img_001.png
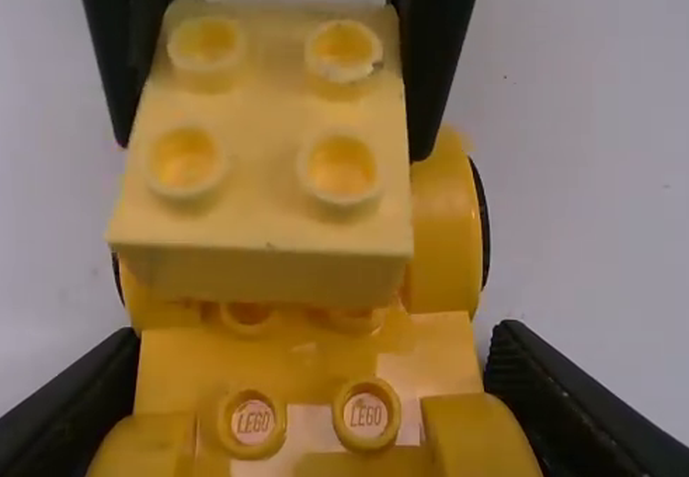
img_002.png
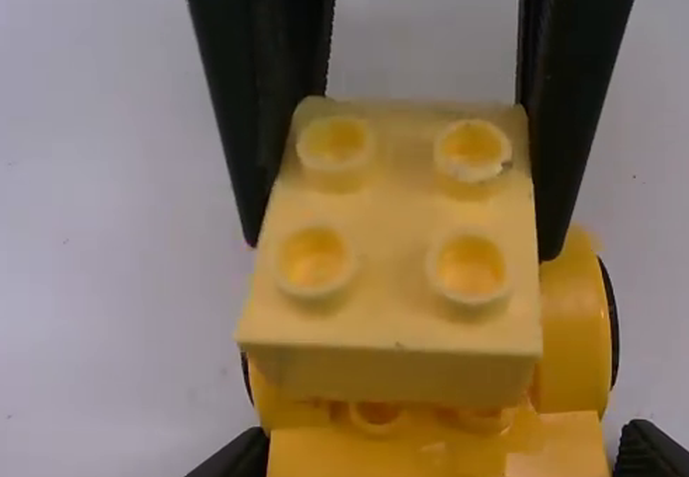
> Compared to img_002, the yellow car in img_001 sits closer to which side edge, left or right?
Left.
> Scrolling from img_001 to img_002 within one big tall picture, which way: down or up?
Up.
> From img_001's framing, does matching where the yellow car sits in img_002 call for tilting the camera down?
No.
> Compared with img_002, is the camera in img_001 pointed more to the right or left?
Right.
